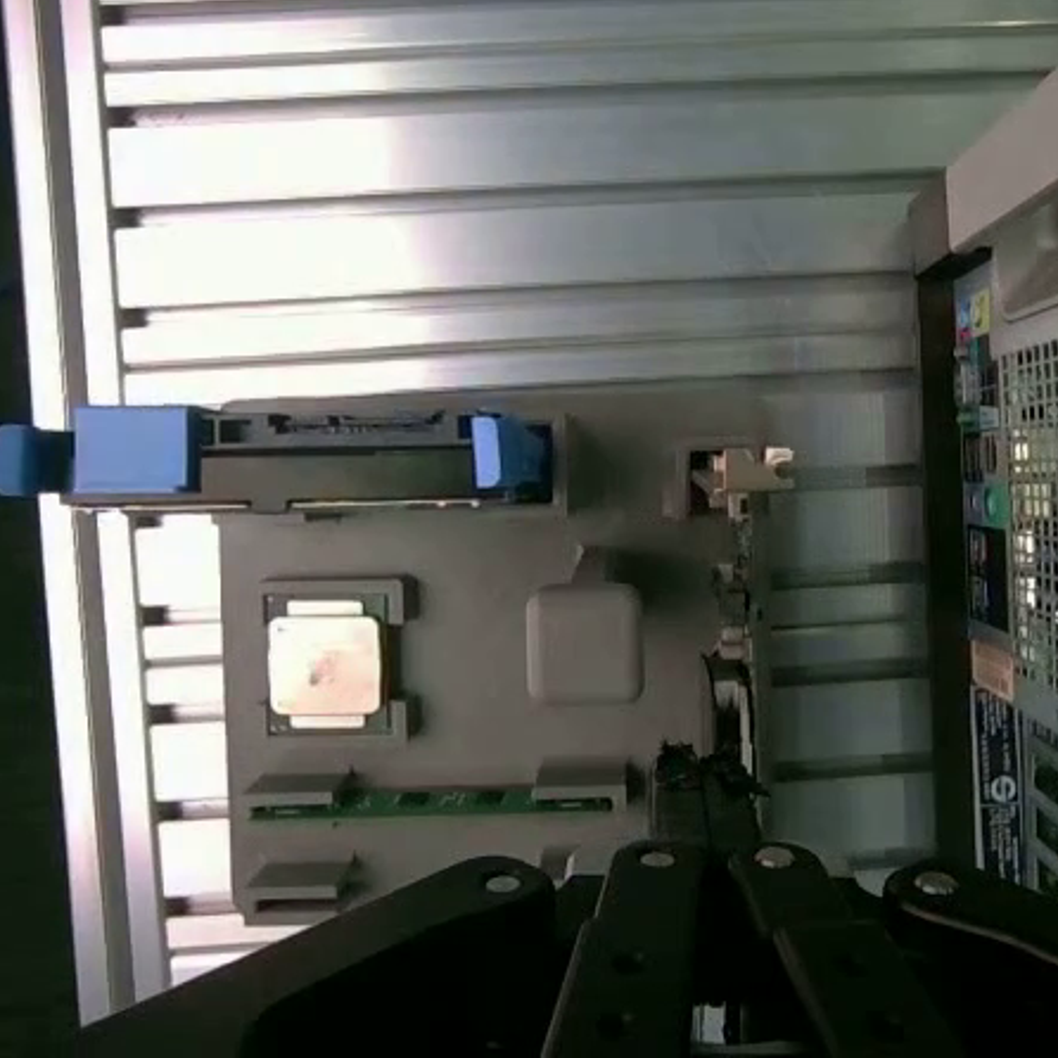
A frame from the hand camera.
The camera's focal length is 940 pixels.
### To grasp the square silver processor socket, what opening width is needed (meters)? Return JSON.
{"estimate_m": 0.042}

### How far away from the viewer does the square silver processor socket sit (meters)? Return JSON.
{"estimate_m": 0.355}

